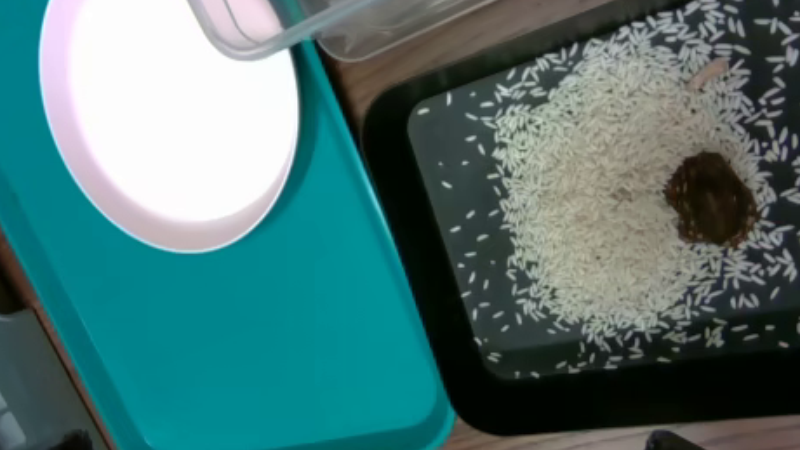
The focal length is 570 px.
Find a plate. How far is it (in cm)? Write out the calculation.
Position in the image: (171, 115)
Edges: (47, 11), (275, 199)
Size in pixels = √((275 − 47)² + (199 − 11)²) = 296 px
Actual size ≈ 18.3 cm
Distance = focal length × actual size / size in pixels = 570 × 18.3 / 296 = 35.2 cm
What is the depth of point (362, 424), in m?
0.376
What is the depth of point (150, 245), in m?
0.396
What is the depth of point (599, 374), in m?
0.303
